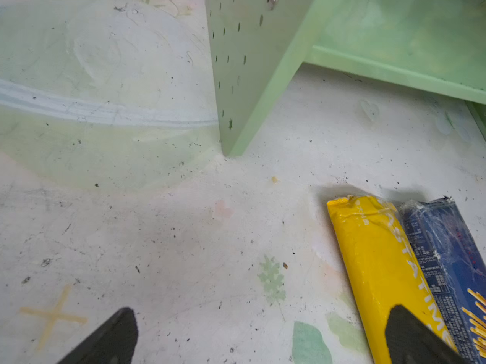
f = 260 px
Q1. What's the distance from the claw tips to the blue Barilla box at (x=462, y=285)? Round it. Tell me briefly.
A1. I'd put it at 24 cm.

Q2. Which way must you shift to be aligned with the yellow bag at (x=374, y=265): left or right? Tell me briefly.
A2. Right, as far as I can tell.

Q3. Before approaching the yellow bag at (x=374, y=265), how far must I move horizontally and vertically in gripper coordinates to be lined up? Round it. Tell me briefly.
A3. Move 10 cm to the right and 7 cm down.

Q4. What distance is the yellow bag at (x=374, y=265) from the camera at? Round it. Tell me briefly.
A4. Its depth is about 22 cm.

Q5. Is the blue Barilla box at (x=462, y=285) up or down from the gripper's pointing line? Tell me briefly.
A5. Move the gripper down.

